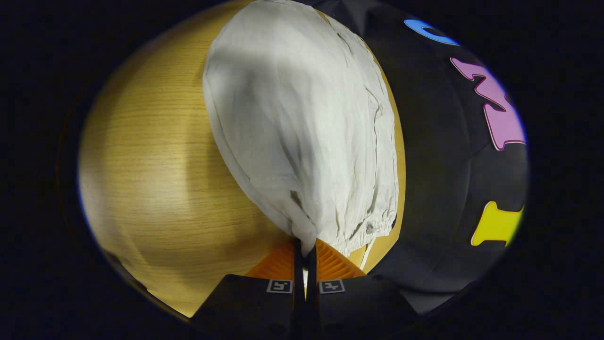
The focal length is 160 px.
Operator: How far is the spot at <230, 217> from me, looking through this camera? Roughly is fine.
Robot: 10 centimetres.
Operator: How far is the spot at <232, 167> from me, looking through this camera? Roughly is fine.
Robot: 10 centimetres.
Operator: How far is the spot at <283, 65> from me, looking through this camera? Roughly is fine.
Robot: 11 centimetres.
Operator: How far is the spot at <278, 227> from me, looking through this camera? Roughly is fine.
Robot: 12 centimetres.
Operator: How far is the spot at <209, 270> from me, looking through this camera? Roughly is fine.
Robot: 8 centimetres.
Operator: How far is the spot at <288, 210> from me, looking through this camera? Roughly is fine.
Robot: 12 centimetres.
